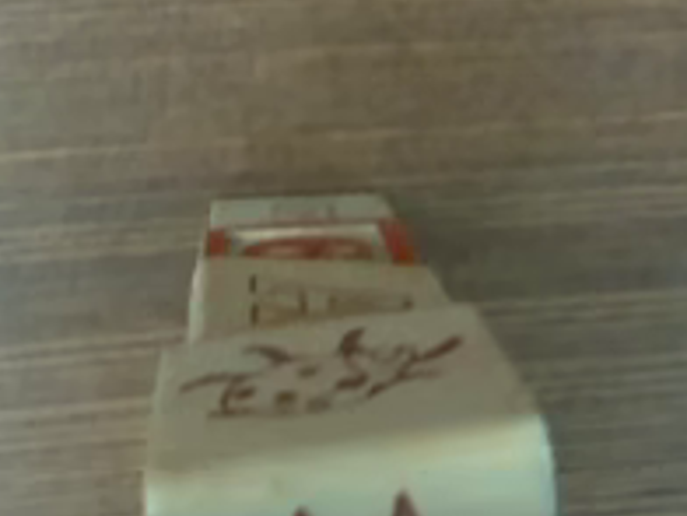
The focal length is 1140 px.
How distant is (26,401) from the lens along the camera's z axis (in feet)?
0.684

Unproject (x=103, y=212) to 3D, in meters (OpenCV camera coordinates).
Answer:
(-0.042, -0.008, 0.200)

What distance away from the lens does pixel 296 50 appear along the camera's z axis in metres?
0.194

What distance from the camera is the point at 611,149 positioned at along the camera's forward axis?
0.204m

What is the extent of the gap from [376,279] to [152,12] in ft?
0.258

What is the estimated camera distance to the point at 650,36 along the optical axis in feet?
0.653

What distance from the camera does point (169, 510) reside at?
3.26 inches

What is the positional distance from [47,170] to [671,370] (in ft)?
0.397

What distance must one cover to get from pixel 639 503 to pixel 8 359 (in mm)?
123

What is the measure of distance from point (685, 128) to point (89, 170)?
10.7 centimetres

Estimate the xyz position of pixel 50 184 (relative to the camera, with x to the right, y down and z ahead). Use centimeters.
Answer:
(-5.0, -1.3, 19.7)

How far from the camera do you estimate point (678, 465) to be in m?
0.225

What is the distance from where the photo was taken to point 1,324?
0.669 feet

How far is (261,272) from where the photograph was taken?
0.140 metres

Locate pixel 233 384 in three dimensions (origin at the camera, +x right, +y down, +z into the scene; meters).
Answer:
(-0.009, 0.010, 0.098)

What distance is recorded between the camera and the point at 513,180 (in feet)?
0.671
